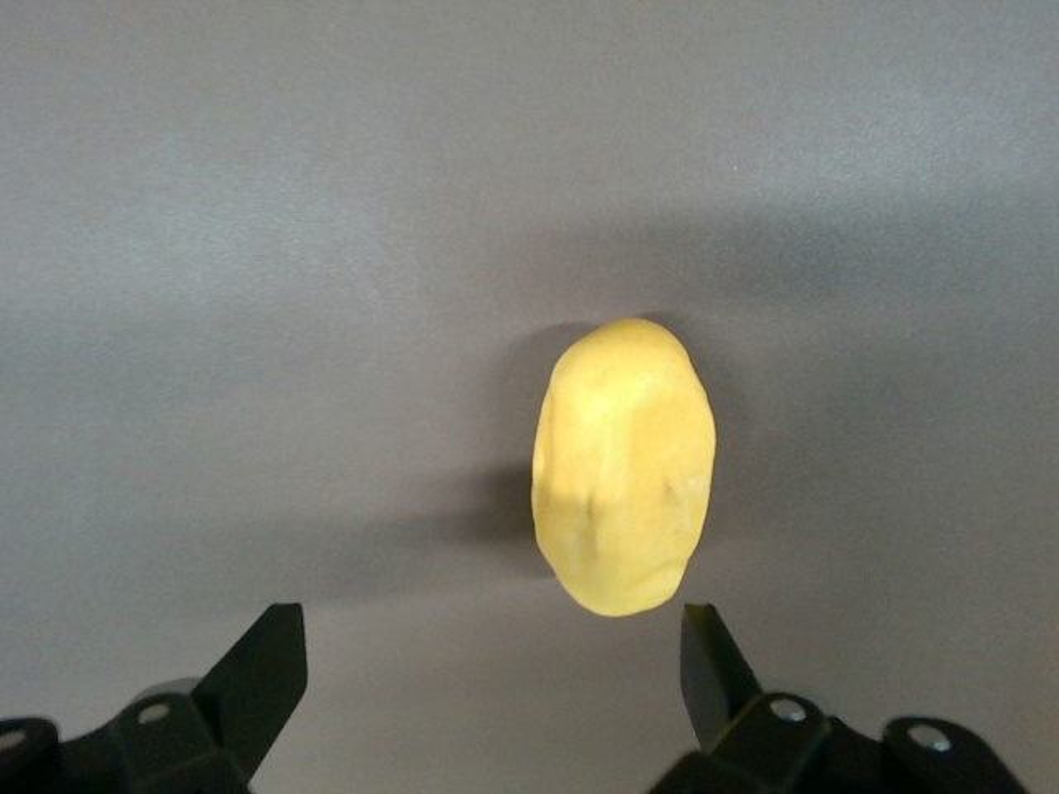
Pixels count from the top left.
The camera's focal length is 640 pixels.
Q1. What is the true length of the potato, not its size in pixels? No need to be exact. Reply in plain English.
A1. The longest visible dimension of the potato is 9 cm.

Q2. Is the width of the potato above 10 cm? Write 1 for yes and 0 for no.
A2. 0

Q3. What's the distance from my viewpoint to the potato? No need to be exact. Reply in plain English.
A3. The potato lies at roughly 17 cm from the camera.

